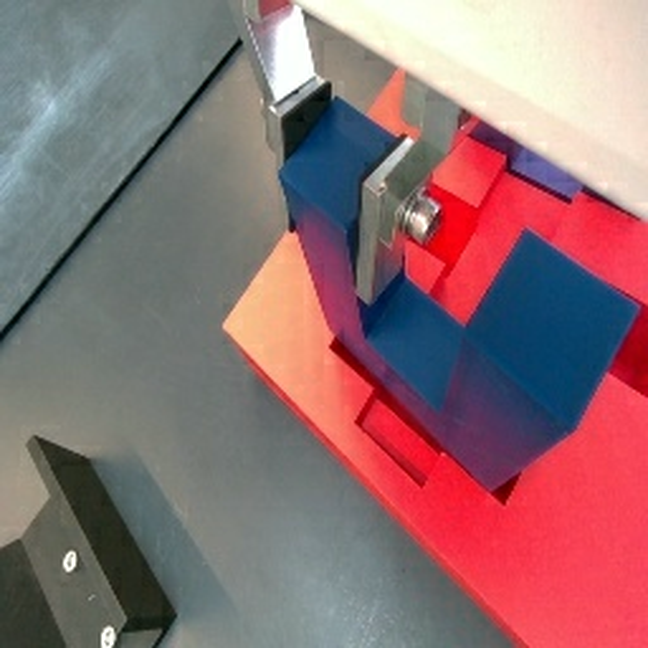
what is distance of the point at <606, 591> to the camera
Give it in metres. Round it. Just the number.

0.16

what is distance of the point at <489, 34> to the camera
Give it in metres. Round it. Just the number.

0.06

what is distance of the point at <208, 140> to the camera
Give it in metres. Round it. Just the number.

0.39

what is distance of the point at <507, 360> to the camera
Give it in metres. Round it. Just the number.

0.10

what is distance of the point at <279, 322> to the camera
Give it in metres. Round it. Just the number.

0.23

